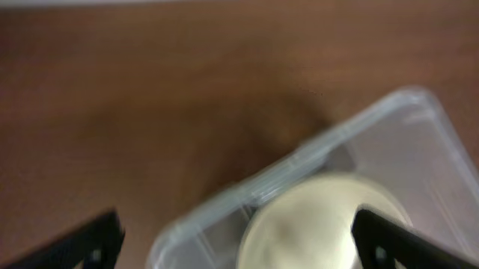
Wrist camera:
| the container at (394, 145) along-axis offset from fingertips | 246mm |
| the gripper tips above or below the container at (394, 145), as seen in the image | below |
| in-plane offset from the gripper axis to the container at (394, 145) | 230mm to the right; 100mm down |
